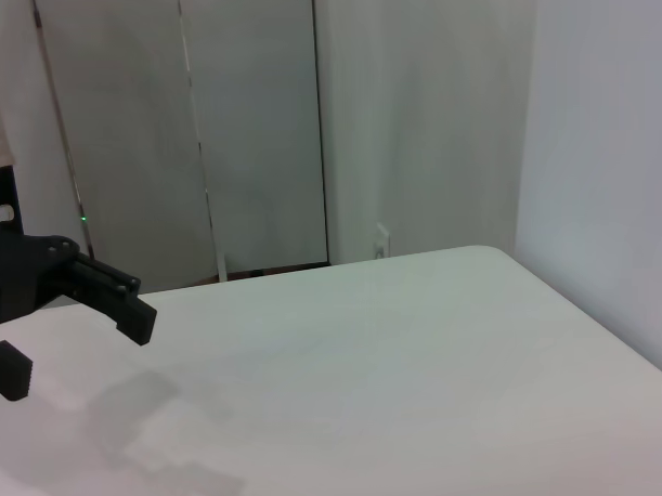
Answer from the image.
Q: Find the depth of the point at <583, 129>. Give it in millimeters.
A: It's about 607 millimeters away.
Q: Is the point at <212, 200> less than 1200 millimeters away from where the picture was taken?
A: No
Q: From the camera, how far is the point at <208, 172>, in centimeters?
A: About 200.4 centimeters from the camera.
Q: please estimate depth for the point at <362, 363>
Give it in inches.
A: Estimated at 22.5 inches.
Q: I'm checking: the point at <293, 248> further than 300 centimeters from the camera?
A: No
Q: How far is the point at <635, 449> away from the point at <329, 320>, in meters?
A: I'd say 0.289 meters.
